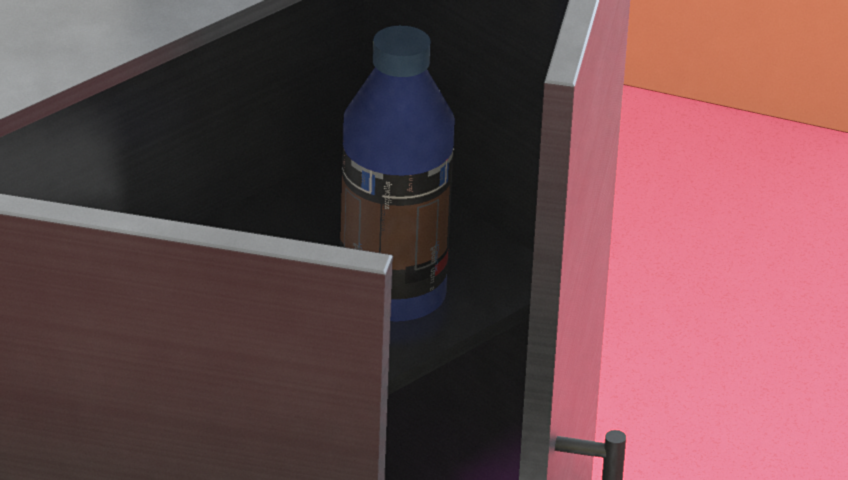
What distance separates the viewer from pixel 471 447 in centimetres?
214.1

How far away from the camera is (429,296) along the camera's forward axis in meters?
1.963

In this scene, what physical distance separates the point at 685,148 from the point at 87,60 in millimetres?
2084

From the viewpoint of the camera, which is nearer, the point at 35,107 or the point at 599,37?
the point at 35,107

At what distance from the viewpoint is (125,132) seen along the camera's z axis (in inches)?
77.01

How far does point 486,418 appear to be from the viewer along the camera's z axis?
211.8 centimetres

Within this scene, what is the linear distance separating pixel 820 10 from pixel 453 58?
1.700m

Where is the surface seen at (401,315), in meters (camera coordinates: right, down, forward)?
(-0.012, 0.041, 1.962)

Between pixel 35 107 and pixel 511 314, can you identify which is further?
pixel 511 314

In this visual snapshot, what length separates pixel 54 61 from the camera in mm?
1657

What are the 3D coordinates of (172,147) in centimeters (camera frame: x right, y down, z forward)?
(-14.0, -5.1, 198.9)

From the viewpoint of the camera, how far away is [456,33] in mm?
1996

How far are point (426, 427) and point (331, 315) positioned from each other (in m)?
0.624

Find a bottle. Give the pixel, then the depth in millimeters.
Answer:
[400,171], 1906 millimeters

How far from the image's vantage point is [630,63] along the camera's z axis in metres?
3.770

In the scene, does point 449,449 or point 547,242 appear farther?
point 449,449

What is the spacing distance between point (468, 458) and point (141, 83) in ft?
1.134

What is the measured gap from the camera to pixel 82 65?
5.431 ft
